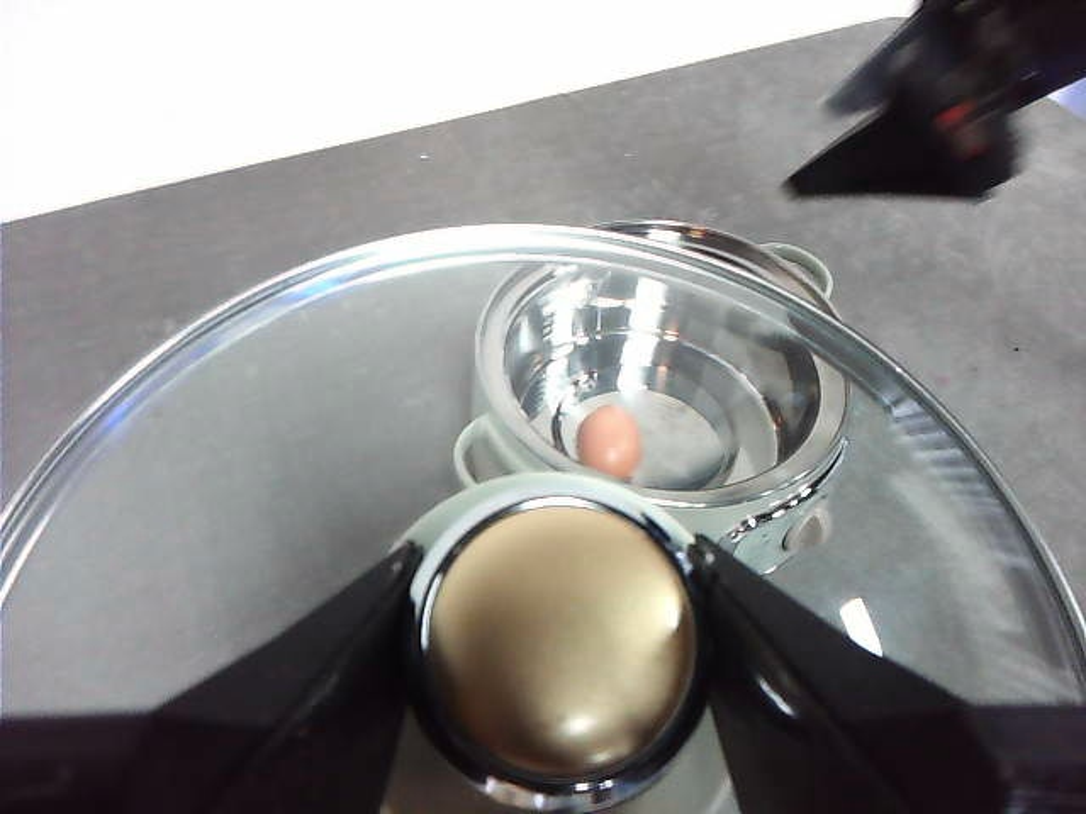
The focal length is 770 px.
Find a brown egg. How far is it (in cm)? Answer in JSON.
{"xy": [608, 436], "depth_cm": 46.2}
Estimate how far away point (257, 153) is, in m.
0.772
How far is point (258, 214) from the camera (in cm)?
73.2
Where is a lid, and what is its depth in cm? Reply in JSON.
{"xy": [265, 453], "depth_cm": 54.7}
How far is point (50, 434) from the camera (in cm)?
56.6
